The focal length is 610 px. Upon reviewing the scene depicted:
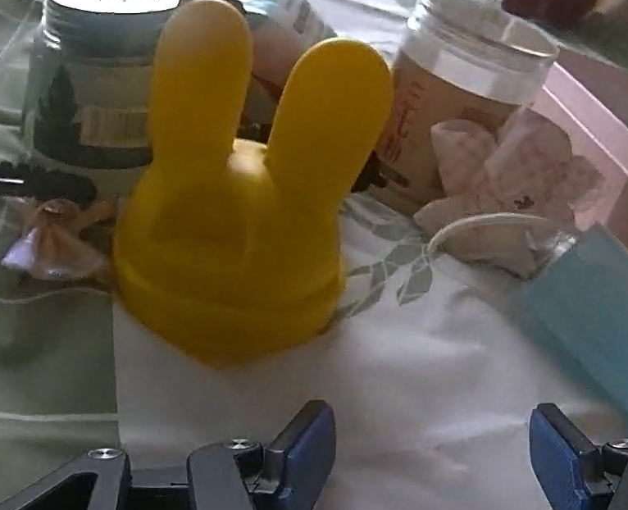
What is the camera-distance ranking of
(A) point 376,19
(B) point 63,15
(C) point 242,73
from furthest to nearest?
(A) point 376,19, (B) point 63,15, (C) point 242,73

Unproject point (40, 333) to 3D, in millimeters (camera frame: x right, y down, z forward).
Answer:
(-85, 23, 174)

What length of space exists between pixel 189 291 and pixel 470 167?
132 mm

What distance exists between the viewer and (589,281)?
0.217 metres

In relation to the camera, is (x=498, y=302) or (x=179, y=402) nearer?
(x=179, y=402)

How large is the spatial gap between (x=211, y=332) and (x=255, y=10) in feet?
0.540

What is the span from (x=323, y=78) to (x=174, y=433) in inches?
4.40

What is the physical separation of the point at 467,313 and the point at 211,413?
115 millimetres

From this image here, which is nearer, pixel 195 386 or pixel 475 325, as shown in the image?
pixel 195 386

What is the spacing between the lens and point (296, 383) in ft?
0.613

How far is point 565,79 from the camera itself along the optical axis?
1.161 ft

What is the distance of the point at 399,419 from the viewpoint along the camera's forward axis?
0.603 feet

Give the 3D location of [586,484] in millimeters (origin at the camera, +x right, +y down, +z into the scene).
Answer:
(45, 40, 92)

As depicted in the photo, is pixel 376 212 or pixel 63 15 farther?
pixel 376 212

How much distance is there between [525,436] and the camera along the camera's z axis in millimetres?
186

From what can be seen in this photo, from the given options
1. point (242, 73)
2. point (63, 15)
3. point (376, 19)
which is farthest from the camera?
point (376, 19)

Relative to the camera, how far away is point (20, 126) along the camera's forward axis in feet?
0.898

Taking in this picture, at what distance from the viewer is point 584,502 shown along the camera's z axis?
9.0 cm

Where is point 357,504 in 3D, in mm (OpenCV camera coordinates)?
(10, 67, 155)

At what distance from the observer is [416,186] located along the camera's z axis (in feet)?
0.970

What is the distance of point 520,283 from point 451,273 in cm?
3.5

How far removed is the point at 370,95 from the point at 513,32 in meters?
0.136

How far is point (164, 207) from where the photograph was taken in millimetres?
188
